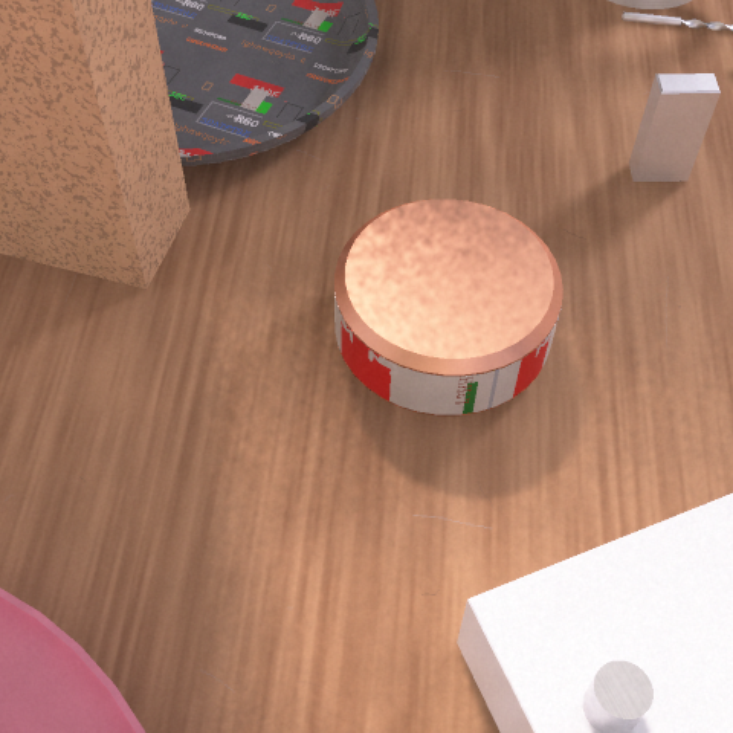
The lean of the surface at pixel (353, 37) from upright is 55 degrees.
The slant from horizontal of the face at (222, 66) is 0 degrees.
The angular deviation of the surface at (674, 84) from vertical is 87 degrees.
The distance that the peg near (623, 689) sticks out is 1.6 cm.
